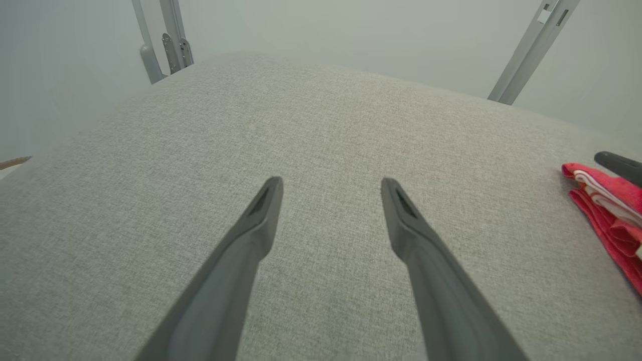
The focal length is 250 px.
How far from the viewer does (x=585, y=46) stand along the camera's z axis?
54.2cm

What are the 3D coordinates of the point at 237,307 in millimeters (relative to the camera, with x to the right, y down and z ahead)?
(-23, 37, 66)

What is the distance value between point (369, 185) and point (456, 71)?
61.7 cm

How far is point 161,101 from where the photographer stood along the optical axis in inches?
11.67

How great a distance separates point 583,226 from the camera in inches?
8.03

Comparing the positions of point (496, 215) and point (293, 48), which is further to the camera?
point (293, 48)

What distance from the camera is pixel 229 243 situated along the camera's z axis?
71 mm

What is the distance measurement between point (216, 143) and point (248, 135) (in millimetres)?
32

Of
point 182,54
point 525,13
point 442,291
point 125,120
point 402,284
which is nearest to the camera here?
point 442,291

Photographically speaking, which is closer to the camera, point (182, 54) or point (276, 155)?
point (276, 155)

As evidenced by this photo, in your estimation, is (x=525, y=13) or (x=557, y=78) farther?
(x=557, y=78)

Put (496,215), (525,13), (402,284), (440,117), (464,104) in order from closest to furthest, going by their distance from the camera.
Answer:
(402,284)
(496,215)
(440,117)
(464,104)
(525,13)

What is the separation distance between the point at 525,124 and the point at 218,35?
0.853 metres

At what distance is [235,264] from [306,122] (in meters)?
0.223

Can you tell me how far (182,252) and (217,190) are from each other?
54 mm

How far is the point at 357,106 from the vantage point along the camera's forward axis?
0.311 metres

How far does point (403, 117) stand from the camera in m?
0.303

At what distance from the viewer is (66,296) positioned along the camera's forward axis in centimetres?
14.4

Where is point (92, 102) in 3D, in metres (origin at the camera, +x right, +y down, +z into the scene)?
(-0.582, -0.177, 0.596)

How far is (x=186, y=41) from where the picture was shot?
821 mm

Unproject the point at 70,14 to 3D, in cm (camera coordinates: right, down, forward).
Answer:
(-54.5, -34.2, 49.3)

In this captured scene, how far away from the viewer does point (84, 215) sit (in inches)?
7.01

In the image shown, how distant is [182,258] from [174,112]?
0.606ft
